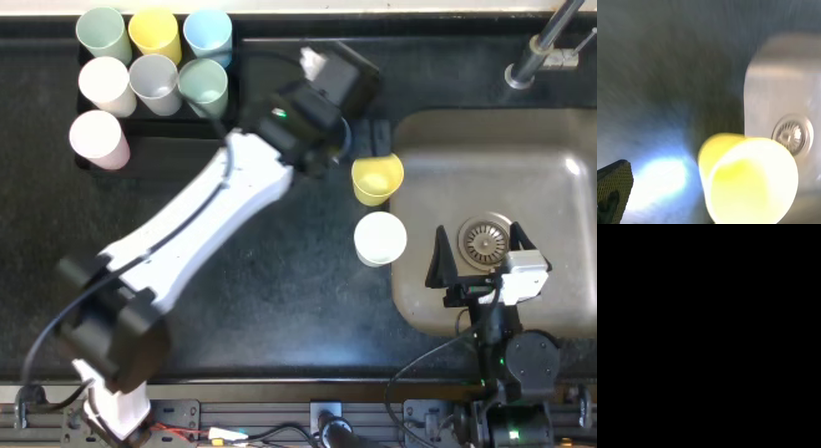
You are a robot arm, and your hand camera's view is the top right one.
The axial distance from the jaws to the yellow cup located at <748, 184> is 0.08 metres.
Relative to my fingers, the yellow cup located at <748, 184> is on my right.
